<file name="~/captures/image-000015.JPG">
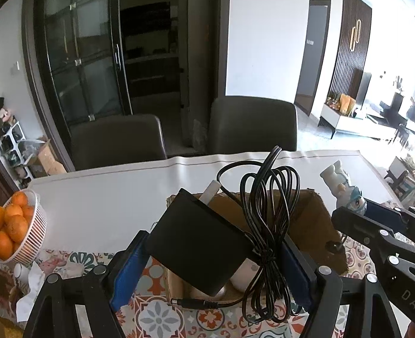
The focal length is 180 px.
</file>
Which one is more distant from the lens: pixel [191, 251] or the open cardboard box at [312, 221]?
the open cardboard box at [312, 221]
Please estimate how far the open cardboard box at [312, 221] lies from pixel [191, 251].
25.8 cm
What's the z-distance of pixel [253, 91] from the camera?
125.9 cm
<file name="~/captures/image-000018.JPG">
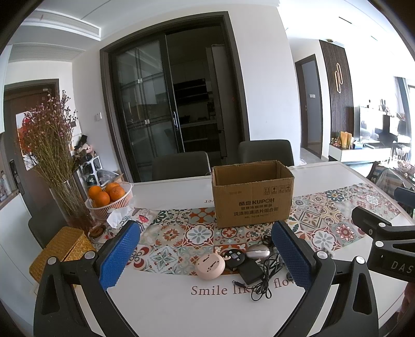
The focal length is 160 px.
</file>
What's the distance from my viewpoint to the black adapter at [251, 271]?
29.2 cm
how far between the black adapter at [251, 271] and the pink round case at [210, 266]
9.1 cm
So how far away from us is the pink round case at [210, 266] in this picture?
31.5 cm
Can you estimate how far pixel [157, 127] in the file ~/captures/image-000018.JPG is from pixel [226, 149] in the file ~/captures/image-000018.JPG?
83.9 cm
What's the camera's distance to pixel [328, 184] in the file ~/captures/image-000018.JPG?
56.7 cm
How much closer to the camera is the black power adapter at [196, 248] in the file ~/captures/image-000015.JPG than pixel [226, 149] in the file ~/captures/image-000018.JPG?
175.4 cm
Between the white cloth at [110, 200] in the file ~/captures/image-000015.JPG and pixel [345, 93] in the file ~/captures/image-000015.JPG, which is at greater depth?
pixel [345, 93] in the file ~/captures/image-000015.JPG
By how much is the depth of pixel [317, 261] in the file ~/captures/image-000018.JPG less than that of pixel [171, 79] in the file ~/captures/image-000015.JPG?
272.6 cm
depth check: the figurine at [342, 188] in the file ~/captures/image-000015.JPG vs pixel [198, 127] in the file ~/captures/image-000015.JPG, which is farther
pixel [198, 127] in the file ~/captures/image-000015.JPG
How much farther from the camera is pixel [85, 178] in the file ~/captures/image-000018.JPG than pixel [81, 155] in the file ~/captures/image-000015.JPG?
110.7 cm
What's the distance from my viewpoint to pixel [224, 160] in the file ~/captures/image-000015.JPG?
54.5 cm
